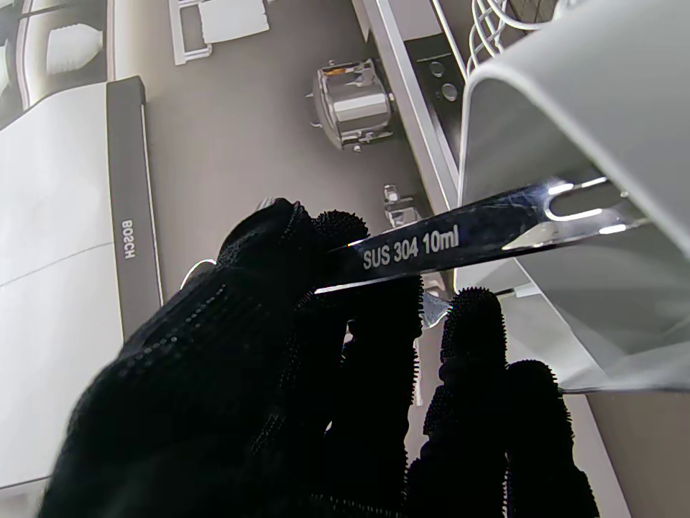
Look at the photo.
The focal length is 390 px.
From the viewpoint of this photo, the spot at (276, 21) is 59.3cm away.
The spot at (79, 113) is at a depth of 56.5cm.
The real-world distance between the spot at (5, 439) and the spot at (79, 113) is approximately 43.7cm.
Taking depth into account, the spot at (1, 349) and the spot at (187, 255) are 26.8cm apart.
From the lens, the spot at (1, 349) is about 48.5cm away.
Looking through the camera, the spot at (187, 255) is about 48.2cm away.
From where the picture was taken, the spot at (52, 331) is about 47.3cm away.
